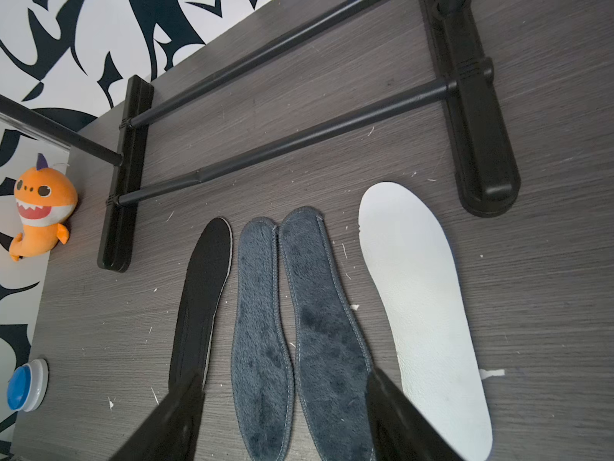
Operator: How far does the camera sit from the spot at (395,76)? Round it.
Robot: ~12in
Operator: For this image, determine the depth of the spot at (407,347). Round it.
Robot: ~9in
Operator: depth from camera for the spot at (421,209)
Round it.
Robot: ~10in
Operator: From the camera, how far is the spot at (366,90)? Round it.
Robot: ~13in
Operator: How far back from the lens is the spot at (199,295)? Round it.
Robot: ~14in
